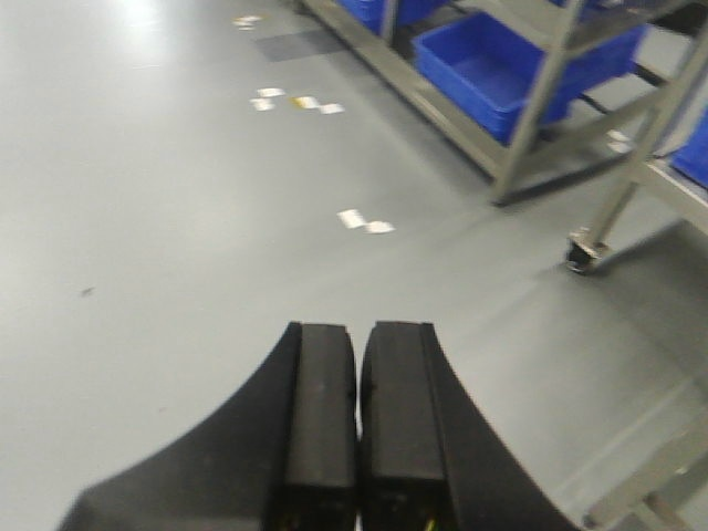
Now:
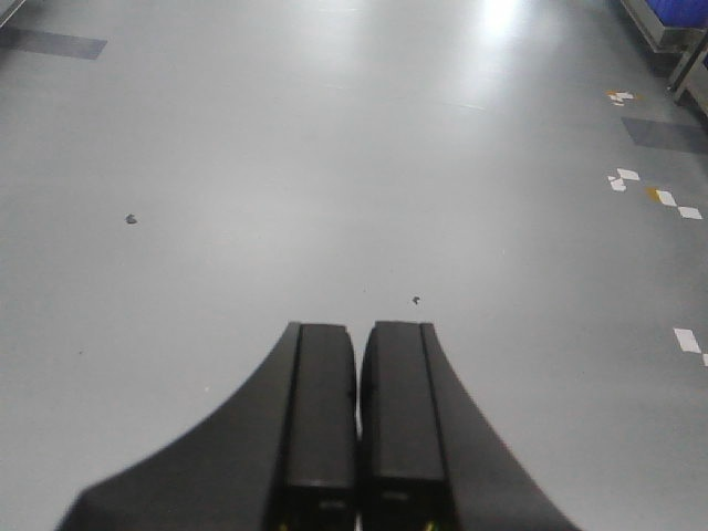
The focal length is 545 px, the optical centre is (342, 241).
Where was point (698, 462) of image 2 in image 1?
[597, 342]
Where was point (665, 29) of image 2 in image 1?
out of view
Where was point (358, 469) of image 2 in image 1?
on the gripper
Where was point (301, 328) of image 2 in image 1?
on the gripper
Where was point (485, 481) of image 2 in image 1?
on the gripper
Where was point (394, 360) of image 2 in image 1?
on the gripper
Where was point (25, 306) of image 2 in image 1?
out of view
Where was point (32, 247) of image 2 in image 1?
out of view
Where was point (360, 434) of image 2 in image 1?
on the gripper
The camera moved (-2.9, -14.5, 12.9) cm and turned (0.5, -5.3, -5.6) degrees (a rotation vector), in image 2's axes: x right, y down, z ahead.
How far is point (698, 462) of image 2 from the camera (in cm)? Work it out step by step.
Match in image 1: (597, 342)
Lens distortion: small
With the camera's turn undone = (597, 342) rotated by (-0.5, 5.3, 5.6) degrees = (650, 380)
Disparity in y = 380 - 462 = -82 px
Pixels from centre = 380 - 241 = 139 px
Depth = (focal length * move down - pixels from centre * move ahead) / disparity = (545 * (-14.5) - 139 * 12.9) / (-82) = (-7902.5 - 1793.1) / (-82) = -9695.6 / (-82) = 118.2 cm
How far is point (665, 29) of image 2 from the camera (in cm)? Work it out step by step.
Match in image 1: out of view, so can't triangulate
Depth by eye ~ 217.8 cm
